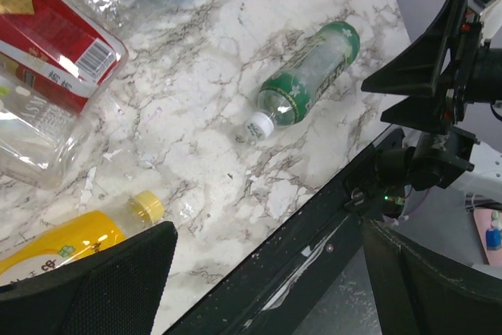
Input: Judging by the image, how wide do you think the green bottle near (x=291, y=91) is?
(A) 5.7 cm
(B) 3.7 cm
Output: (A)
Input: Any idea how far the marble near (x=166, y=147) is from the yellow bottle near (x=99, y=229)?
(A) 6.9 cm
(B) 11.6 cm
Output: (B)
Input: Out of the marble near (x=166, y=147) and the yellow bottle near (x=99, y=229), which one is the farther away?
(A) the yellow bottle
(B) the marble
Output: (B)
